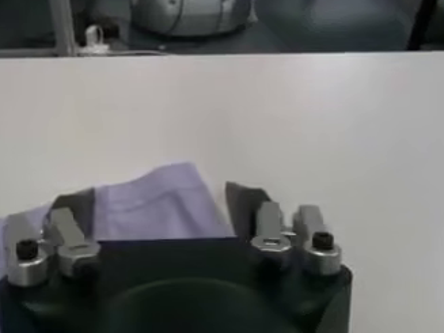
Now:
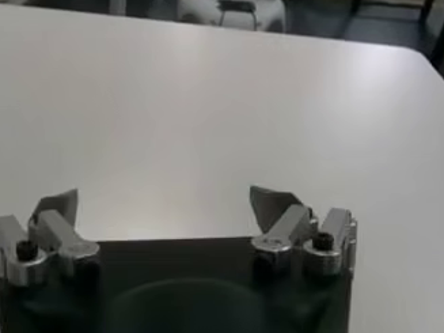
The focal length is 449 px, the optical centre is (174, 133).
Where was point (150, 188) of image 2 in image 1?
out of view
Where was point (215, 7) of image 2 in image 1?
out of view
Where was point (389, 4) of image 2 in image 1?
out of view
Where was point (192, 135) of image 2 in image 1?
out of view
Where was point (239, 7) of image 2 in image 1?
out of view
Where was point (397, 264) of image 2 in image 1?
out of view
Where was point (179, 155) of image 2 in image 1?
out of view
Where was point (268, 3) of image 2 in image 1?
out of view
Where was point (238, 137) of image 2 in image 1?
out of view
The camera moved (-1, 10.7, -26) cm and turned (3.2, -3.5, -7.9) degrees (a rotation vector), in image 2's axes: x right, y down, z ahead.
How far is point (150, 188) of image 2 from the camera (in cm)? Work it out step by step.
In image 1: out of view, so can't triangulate
Estimated depth ≈ 33.7 cm
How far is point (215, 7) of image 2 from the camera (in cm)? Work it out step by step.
In image 1: out of view, so can't triangulate
Estimated depth ≈ 225.2 cm
